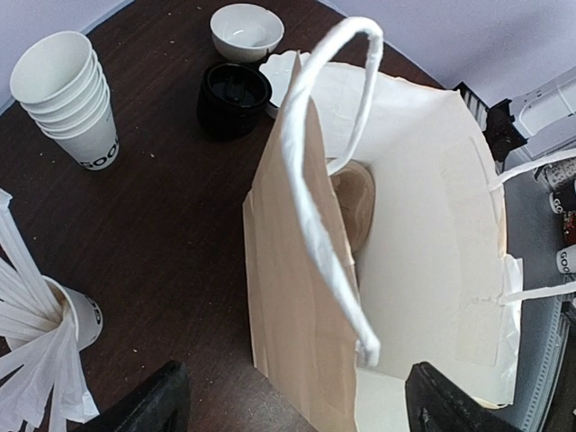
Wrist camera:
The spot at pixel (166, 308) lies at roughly thirty-three centimetres from the camera.
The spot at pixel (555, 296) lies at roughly fifty-five centimetres from the camera.
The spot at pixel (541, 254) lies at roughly fifty-six centimetres from the camera.
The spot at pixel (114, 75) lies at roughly thirty-eight centimetres from the camera.
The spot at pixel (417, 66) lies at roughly fifty-nine centimetres from the camera.
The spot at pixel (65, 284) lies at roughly thirty centimetres from the camera.
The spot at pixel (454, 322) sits nineteen centimetres from the camera.
